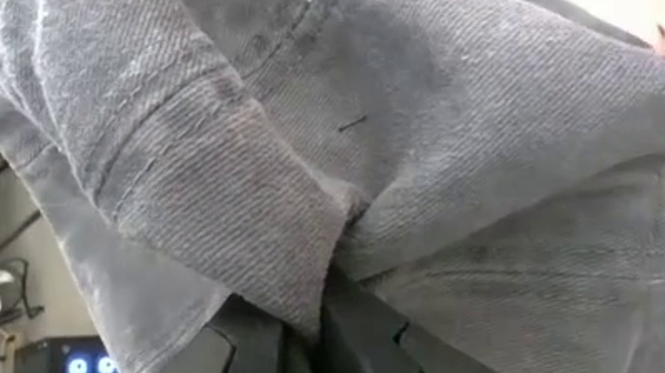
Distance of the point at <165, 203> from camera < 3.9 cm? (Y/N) N
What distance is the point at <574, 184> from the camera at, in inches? roughly 4.3 in
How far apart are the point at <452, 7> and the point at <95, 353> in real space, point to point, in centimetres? roughly 210.4 cm
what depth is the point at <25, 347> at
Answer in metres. roughly 1.966 m
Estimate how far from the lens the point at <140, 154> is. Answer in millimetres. roughly 84 mm
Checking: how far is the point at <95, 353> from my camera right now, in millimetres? roughly 1891 mm
